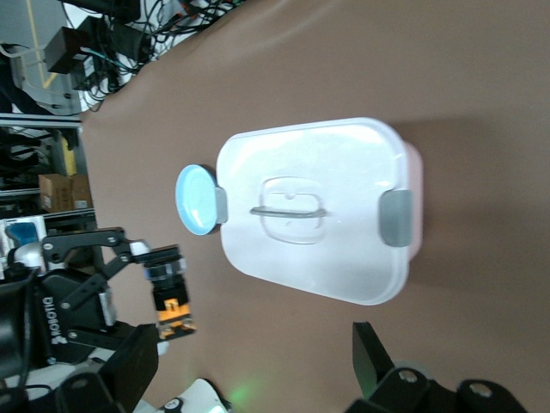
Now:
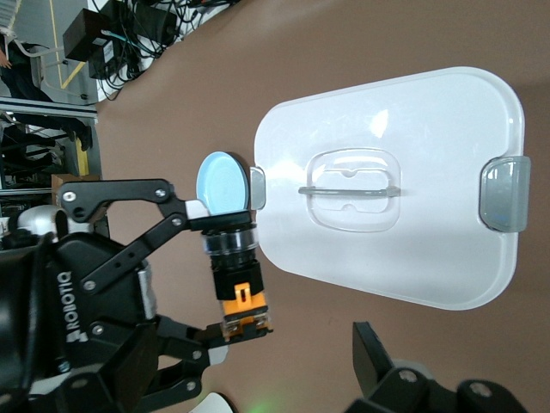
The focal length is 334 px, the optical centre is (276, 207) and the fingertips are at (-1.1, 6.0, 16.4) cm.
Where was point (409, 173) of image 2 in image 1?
[331, 199]
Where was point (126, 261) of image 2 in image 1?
[90, 288]
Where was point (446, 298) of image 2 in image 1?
[360, 296]
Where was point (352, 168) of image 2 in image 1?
[292, 192]
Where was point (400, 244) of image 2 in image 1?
[327, 254]
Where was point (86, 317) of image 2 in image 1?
[65, 327]
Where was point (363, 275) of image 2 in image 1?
[303, 278]
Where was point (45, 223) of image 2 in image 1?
[34, 256]
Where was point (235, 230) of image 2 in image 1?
[167, 261]
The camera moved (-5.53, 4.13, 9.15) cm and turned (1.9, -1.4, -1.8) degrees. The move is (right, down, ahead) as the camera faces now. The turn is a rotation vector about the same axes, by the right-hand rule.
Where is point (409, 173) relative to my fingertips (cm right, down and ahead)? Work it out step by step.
Match in image 1: (331, 199)
Lens distortion: small
Corrected for the turn = (331, 199) rotated by (-1.9, 1.4, 1.8) degrees = (339, 212)
Disparity in x = 339 − 409 = -70 px
Pixels from centre = 339 − 276 = 63 px
Depth = (focal length × move right − pixels from centre × move ahead) / disparity = (334 × (-5.53) − 63 × 9.15) / (-70) = (-1847.02 − 576.45) / (-70) = -2423.47 / (-70) = 34.6 cm
Right of the camera = (x − centre x) × depth / focal length = (409 − 276) × 34.6 / 334 = 13.8 cm
Down from the camera = (y − centre y) × depth / focal length = (173 − 207) × 34.6 / 334 = -3.5 cm
Offset = (right, down, depth) − fingertips = (13.8, -3.5, 34.6) − (-1.1, 6.0, 16.4) = (14.9, -9.5, 18.2) cm
Between the fingers? no
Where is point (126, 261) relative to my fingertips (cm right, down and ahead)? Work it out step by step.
Match in image 1: (90, 288)
Lens distortion: small
Corrected for the turn = (90, 288) rotated by (-1.9, 1.4, 1.8) degrees = (96, 293)
Disparity in y = 293 − 261 = 32 px
Pixels from centre = 293 − 207 = 86 px
Depth = (focal length × move down − pixels from centre × move ahead) / disparity = (334 × 4.13 − 86 × 9.15) / 32 = (1379.42 − 786.9) / 32 = 592.52 / 32 = 18.5 cm
Right of the camera = (x − centre x) × depth / focal length = (126 − 276) × 18.5 / 334 = -8.3 cm
Down from the camera = (y − centre y) × depth / focal length = (261 − 207) × 18.5 / 334 = 3.0 cm
Offset = (right, down, depth) − fingertips = (-8.3, 3.0, 18.5) − (-1.1, 6.0, 16.4) = (-7.2, -3.0, 2.1) cm
Between the fingers? no
